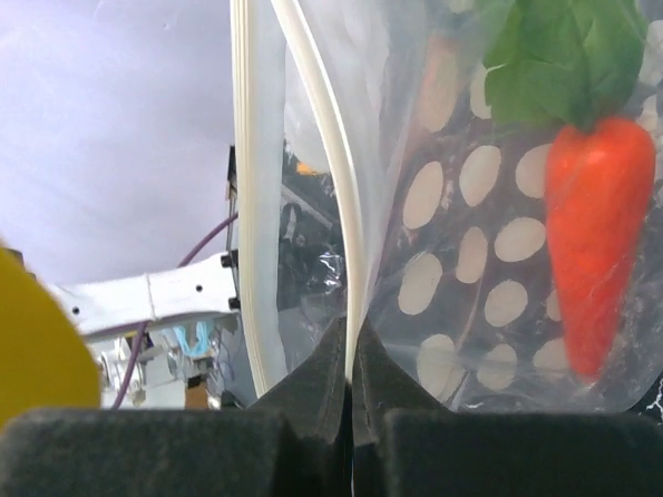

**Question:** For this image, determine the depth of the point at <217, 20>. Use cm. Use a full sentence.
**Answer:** The point at <217, 20> is at a depth of 70.4 cm.

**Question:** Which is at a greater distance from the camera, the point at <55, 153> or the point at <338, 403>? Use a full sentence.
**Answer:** For the point at <55, 153> versus the point at <338, 403>, the deeper object is the point at <55, 153>.

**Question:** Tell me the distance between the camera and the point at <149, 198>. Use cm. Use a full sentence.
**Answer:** Seen from the camera, the point at <149, 198> lies at a depth of 78.5 cm.

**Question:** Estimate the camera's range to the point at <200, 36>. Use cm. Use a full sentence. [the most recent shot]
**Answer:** Relative to the camera, the point at <200, 36> sits at a depth of 70.2 cm.

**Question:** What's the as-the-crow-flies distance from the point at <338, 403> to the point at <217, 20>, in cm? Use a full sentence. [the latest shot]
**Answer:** The 3D distance between the point at <338, 403> and the point at <217, 20> comes to 73.1 cm.

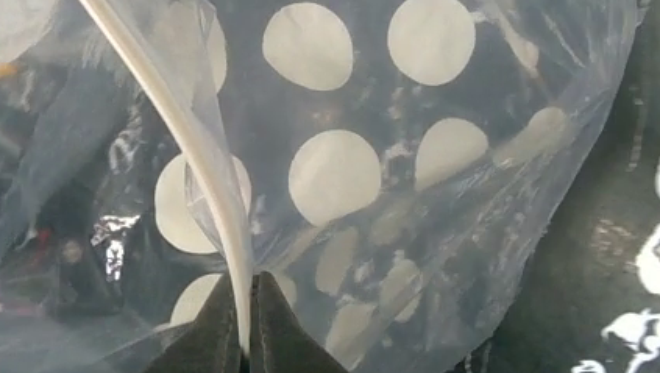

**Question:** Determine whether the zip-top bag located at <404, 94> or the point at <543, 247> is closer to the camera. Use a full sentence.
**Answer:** Of the zip-top bag located at <404, 94> and the point at <543, 247>, the camera is closer to the zip-top bag located at <404, 94>.

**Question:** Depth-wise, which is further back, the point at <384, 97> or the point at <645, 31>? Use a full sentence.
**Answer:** Of the point at <384, 97> and the point at <645, 31>, the one sitting further away is the point at <645, 31>.

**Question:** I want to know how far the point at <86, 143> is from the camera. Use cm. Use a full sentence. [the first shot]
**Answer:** From where the picture was taken, the point at <86, 143> is about 69.3 cm away.

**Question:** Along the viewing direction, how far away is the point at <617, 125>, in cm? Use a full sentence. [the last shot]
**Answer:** The distance from the camera to the point at <617, 125> comes out to 31.7 cm.

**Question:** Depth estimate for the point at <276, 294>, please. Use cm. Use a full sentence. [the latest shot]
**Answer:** The distance between the lens and the point at <276, 294> is 12.7 cm.

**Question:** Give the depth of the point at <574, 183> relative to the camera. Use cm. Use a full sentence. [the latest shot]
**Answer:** In camera coordinates, the point at <574, 183> has a depth of 32.9 cm.

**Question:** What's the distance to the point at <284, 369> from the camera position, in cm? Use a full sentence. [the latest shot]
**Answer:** The point at <284, 369> sits 9.0 cm from the camera.

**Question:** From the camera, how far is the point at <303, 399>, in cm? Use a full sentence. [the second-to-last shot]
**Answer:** The z-distance from the camera to the point at <303, 399> is 8.4 cm.

